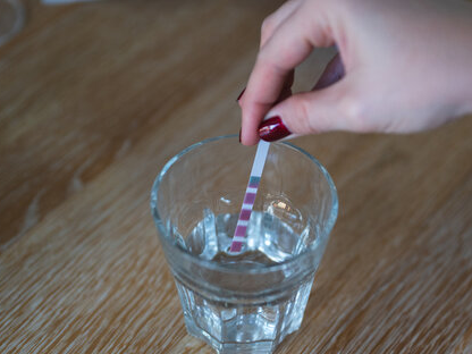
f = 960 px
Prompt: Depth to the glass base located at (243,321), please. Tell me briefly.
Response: 458 mm.

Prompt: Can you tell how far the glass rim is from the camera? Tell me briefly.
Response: 419 mm, roughly.

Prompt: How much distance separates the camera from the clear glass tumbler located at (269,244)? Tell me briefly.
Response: Roughly 498 mm from the viewpoint.

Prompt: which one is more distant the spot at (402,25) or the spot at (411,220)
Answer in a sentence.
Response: The spot at (411,220) is further away.

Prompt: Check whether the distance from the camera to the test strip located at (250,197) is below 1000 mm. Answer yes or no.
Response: Yes

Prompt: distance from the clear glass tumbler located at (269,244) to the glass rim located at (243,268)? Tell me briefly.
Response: 82 mm or so.

